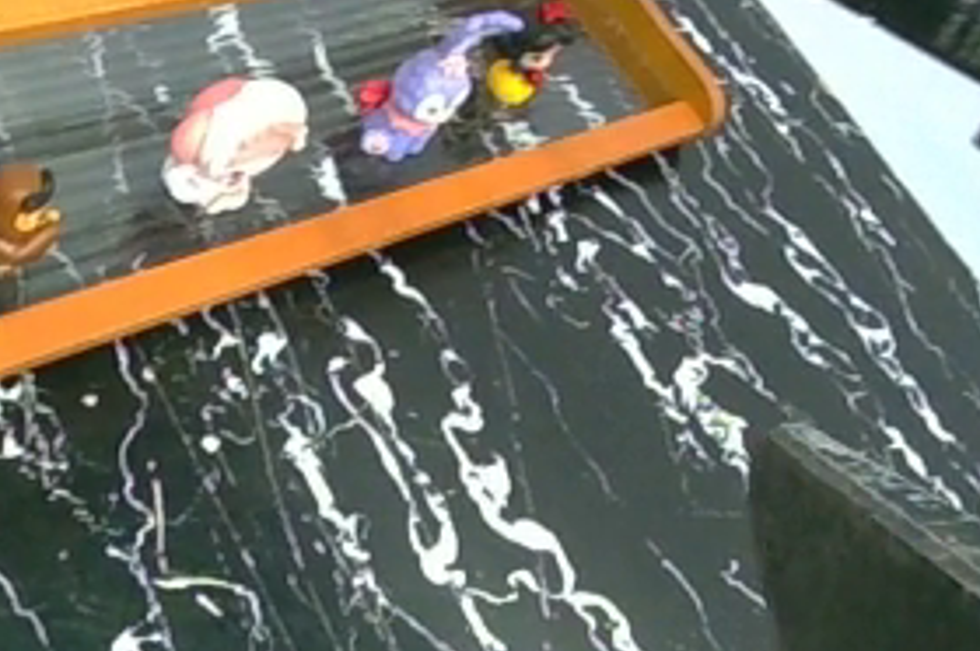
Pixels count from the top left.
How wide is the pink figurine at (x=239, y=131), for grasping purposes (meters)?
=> roughly 0.038 meters
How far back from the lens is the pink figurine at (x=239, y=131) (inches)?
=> roughly 20.4 inches
